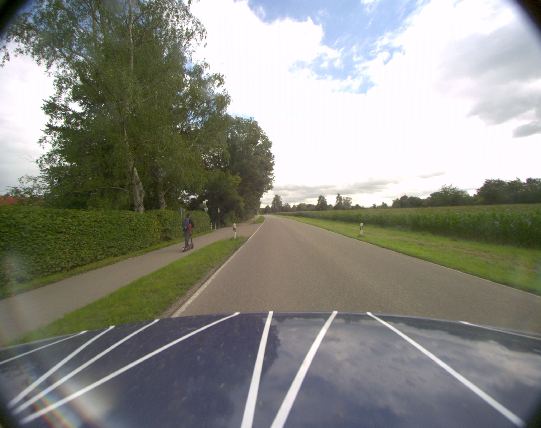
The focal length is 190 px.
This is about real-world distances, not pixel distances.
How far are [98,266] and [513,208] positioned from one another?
80.6ft

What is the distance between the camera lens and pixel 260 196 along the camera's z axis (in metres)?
44.9

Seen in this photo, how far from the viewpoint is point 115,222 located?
9.02 metres

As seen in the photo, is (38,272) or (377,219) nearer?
(38,272)

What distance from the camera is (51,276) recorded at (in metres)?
6.24

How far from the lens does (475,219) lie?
11.3 m

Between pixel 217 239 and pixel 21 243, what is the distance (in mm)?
10356

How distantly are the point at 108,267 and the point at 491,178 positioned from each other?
9923 centimetres

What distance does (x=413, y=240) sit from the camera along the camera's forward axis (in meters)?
11.3

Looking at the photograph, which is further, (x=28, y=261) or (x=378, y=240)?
(x=378, y=240)

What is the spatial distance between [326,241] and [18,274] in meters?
11.5

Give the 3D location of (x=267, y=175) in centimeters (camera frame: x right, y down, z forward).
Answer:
(-95, -854, 4015)

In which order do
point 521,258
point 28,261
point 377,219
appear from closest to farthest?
1. point 28,261
2. point 521,258
3. point 377,219

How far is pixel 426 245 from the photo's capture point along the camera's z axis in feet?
31.8

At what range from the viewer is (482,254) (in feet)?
24.9

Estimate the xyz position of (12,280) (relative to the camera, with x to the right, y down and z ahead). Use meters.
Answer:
(-7.24, 1.79, 5.30)

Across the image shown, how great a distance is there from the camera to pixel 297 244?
32.1ft

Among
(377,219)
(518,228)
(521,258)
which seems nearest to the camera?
(521,258)

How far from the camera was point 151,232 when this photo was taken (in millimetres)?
11360

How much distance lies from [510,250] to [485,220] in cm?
368

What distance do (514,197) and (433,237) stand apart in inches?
3001

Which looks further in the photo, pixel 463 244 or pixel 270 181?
pixel 270 181

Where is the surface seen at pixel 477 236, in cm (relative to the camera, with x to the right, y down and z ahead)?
(1220, 120, 1125)
